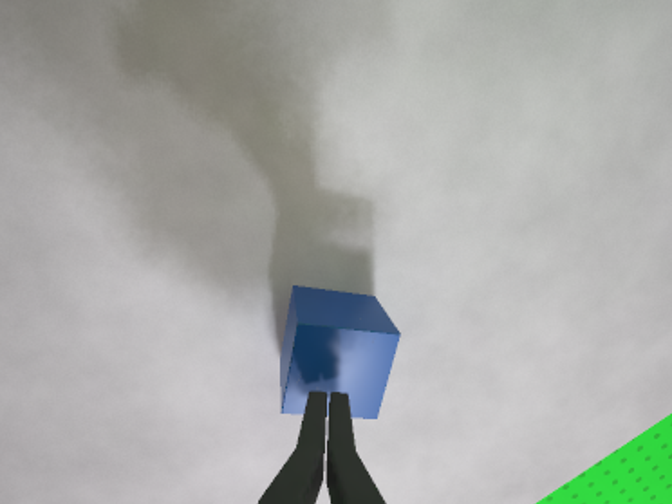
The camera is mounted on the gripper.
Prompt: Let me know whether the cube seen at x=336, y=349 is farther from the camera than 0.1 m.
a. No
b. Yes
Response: b

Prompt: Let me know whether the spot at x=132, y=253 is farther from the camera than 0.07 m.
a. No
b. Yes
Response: b

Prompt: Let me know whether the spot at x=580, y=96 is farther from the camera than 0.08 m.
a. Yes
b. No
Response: a

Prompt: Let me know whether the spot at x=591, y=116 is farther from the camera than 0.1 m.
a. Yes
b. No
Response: a

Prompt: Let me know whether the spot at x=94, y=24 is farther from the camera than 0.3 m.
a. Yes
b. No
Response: b

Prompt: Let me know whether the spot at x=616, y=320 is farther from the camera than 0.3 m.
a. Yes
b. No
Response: b

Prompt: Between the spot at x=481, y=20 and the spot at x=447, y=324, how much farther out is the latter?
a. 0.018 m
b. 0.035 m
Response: b

